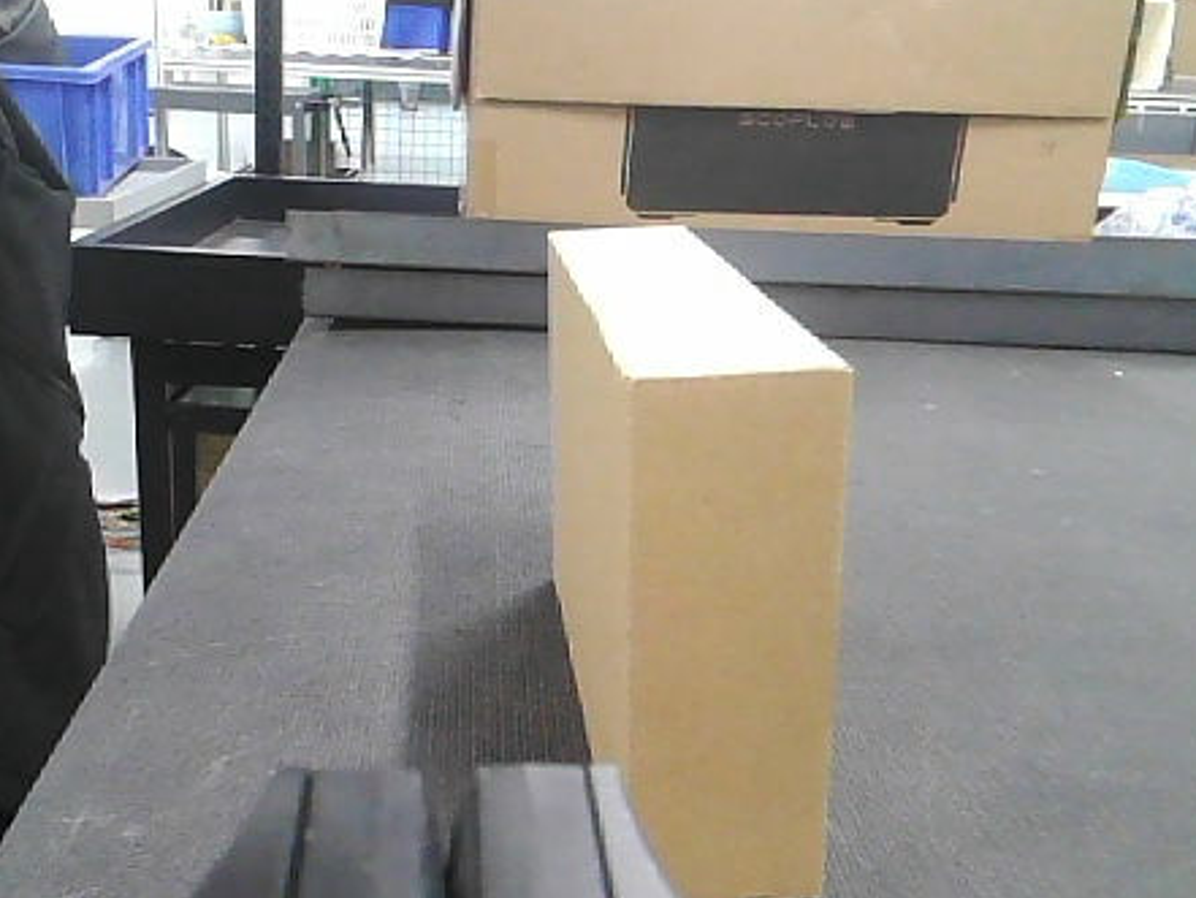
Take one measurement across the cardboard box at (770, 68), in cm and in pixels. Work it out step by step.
Actual size ≈ 46.2 cm
Endpoints: (461, 58), (1123, 81)
Size in pixels = √((1123 - 461)² + (81 - 58)²) = 662 px
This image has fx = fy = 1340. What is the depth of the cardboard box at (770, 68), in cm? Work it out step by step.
Depth = focal length · actual size / size in pixels = 1340 · 46.2 / 662 = 93.5 cm
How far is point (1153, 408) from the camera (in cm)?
84.4
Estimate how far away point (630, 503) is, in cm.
32.3
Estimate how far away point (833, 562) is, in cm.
32.9
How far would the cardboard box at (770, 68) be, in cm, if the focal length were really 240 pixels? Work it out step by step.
Depth = focal length · actual size / size in pixels = 240 · 46.2 / 662 = 16.7 cm
